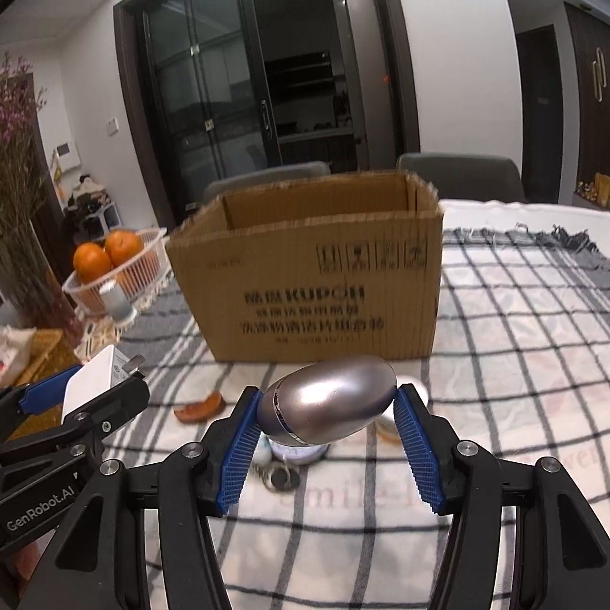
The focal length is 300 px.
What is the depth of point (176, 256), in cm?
22.7
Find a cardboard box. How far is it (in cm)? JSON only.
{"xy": [329, 267], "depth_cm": 21.9}
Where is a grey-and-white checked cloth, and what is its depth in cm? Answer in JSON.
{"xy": [549, 358], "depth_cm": 24.9}
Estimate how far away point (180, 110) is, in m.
1.246
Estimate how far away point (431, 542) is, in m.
0.149
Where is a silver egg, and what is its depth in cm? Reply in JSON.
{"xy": [324, 401], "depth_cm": 9.2}
